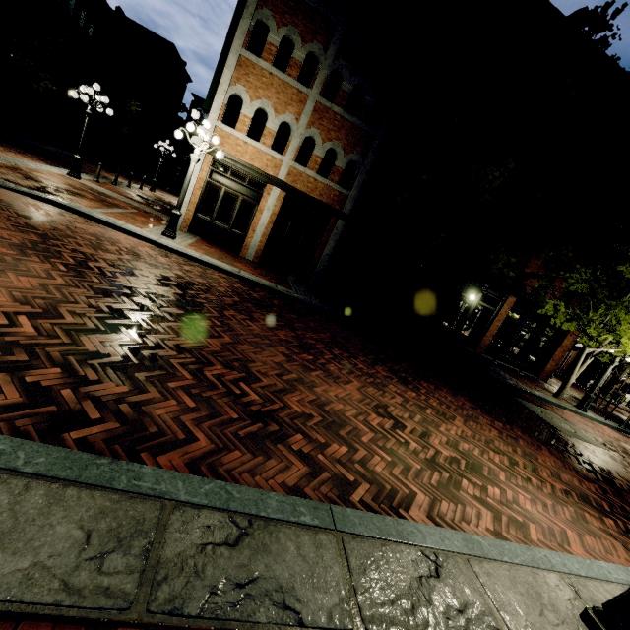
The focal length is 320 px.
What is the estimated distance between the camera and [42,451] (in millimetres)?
2008

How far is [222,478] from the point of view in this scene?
261 cm

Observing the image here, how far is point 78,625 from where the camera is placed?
1410 millimetres

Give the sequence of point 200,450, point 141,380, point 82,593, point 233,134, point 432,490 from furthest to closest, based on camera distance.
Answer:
point 233,134 → point 432,490 → point 141,380 → point 200,450 → point 82,593

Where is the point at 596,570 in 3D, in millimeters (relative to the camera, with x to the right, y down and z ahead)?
(3053, 2775, 3422)

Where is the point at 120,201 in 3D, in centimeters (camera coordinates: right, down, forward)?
(-785, -459, 1272)

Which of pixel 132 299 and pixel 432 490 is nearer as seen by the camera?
pixel 432 490

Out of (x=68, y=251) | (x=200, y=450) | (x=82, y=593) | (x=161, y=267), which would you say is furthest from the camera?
(x=161, y=267)

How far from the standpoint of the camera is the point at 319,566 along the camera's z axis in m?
2.11

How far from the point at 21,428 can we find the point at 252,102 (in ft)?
41.8

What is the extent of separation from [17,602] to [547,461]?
817 cm

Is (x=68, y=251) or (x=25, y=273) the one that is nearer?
(x=25, y=273)

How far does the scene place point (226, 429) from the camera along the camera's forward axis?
3180 mm

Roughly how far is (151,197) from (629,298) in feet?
79.8

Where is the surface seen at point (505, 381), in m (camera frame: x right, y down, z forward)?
(7.67, 2.67, 12.68)

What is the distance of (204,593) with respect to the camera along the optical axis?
169 cm

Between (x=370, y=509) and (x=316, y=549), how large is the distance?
99 centimetres

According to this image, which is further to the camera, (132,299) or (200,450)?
(132,299)

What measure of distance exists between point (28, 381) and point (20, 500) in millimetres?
1325

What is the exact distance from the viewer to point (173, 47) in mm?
37188

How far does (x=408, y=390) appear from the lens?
22.4 ft

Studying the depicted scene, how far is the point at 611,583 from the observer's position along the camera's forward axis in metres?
3.35

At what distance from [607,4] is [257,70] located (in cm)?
1045
